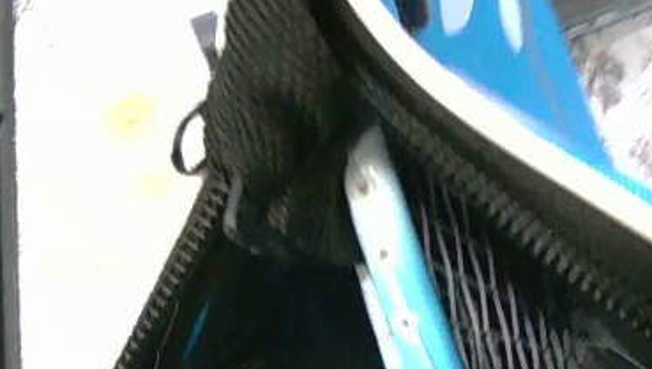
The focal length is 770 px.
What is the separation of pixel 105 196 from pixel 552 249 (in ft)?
0.986

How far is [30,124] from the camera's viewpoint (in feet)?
1.278

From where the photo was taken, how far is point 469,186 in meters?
0.091

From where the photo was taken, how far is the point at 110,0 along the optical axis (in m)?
0.422

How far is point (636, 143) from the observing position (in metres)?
0.324

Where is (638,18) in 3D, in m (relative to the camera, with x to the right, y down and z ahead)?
(0.149, -0.079, 0.357)

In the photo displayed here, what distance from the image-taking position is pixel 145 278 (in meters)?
0.336

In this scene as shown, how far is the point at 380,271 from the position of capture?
10.7 cm

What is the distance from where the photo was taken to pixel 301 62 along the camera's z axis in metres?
0.095

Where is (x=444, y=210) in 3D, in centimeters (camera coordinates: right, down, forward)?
(1.7, 0.4, 10.9)

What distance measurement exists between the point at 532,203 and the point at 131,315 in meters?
0.268

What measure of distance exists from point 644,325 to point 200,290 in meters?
0.057

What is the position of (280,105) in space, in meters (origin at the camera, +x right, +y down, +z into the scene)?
(-0.005, -0.009, 0.097)

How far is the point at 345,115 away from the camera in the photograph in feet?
0.334

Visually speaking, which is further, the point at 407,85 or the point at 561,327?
the point at 561,327

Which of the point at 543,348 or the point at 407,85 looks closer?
the point at 407,85

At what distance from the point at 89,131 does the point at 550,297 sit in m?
0.305

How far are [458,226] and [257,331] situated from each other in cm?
3.8

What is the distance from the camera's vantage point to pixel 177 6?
16.22 inches
